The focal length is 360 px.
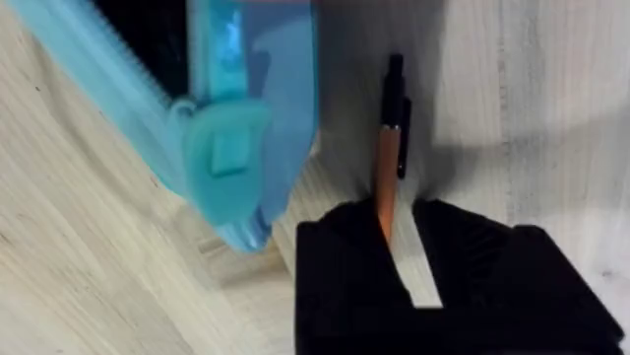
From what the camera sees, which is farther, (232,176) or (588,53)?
(588,53)

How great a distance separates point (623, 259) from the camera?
0.23 metres

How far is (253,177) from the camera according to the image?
12.6 centimetres

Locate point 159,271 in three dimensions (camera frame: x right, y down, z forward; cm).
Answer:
(-9.5, 5.6, 22.3)

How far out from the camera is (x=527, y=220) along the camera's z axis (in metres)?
0.22

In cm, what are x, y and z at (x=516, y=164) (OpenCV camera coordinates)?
(11.2, -0.9, 19.7)

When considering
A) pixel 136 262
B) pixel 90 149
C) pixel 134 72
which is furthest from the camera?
pixel 136 262

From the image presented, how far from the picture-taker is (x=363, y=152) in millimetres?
190

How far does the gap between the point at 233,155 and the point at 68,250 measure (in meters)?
0.17

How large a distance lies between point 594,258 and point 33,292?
1.183ft

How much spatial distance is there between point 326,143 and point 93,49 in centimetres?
11.8

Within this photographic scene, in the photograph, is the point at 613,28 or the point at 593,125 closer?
the point at 613,28

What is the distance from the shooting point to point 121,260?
0.716ft

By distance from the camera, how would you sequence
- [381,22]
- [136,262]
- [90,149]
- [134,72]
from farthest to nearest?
[136,262] → [90,149] → [381,22] → [134,72]

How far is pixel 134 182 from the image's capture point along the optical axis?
0.633 ft

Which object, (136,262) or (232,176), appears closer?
(232,176)

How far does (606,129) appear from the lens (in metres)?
0.19

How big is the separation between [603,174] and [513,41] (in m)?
0.10

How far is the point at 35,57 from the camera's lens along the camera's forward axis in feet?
0.53

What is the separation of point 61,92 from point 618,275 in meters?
0.35

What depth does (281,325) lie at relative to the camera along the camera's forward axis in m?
0.25

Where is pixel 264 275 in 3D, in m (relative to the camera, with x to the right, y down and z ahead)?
(-0.031, 0.060, 0.229)

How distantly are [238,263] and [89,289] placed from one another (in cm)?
9.8
